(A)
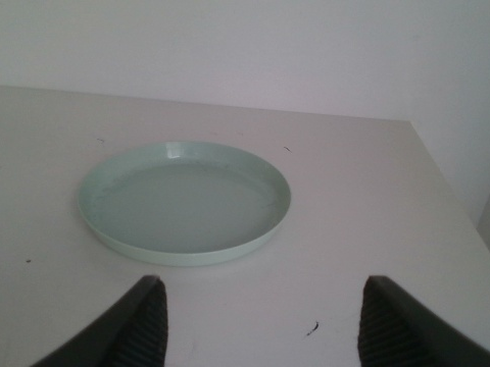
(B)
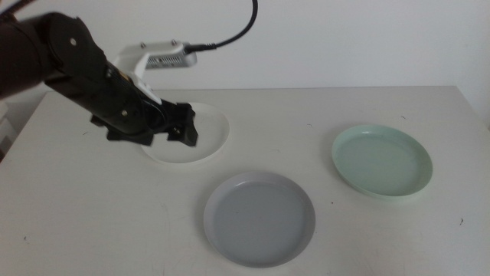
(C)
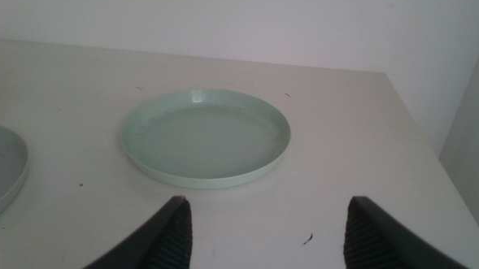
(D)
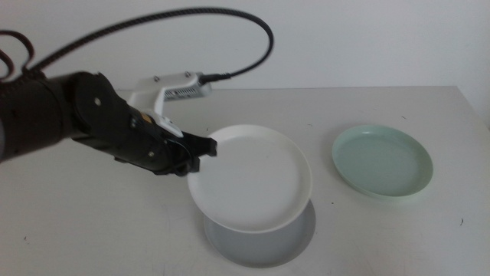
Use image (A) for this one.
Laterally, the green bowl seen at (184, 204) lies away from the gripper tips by six centimetres left.
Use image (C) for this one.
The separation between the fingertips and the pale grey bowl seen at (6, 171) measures thirty-three centimetres.
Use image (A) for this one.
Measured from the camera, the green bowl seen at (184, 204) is forty-two centimetres away.
